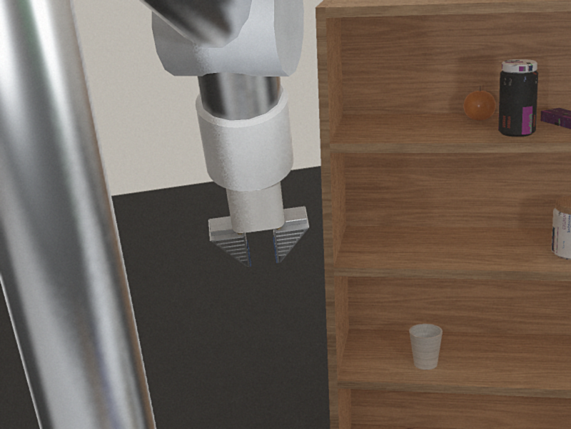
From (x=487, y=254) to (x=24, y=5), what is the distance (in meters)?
1.49

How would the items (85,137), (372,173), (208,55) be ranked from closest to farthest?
(85,137) < (208,55) < (372,173)

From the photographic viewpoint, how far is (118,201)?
4.72m

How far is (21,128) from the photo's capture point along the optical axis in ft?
1.38

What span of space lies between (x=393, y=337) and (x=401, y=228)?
0.814 feet

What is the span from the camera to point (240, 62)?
659 millimetres

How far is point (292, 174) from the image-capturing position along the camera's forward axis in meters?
5.04

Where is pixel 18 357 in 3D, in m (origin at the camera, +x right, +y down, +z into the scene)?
(-0.911, 0.488, 3.121)

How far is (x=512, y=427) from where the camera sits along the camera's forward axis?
6.843ft

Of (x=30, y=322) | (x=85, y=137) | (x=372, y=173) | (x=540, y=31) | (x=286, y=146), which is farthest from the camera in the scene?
(x=372, y=173)

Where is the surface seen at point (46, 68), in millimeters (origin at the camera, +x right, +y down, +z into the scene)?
(-108, -66, 416)

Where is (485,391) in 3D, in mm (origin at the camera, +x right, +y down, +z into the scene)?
(394, 348, 1804)

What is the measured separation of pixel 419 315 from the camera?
2.03 metres

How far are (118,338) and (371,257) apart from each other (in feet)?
4.41

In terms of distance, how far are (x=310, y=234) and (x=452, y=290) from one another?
7.019ft

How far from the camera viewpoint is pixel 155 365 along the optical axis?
9.930 feet

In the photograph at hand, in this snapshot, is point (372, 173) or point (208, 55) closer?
point (208, 55)

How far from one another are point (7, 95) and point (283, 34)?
28.4cm

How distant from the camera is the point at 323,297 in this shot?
3470mm

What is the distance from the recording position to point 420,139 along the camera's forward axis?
66.53 inches

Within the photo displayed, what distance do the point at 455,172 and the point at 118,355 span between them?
1.49 m

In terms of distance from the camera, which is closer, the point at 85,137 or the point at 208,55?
the point at 85,137

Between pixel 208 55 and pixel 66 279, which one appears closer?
pixel 66 279
